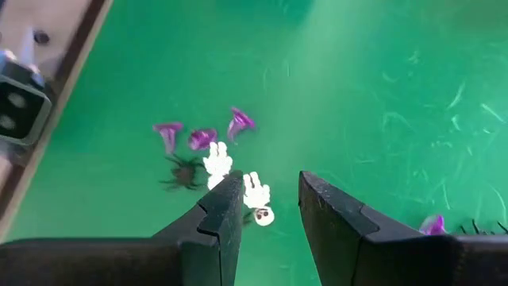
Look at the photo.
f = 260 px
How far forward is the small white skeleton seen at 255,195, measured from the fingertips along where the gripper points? 5.6 cm
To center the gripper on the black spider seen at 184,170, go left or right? left
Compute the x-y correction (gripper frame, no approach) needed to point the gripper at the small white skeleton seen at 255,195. left 0.8 cm, then down 4.1 cm
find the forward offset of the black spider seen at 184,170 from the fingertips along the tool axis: 7.5 cm
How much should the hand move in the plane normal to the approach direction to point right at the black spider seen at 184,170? left 6.0 cm, then down 3.1 cm
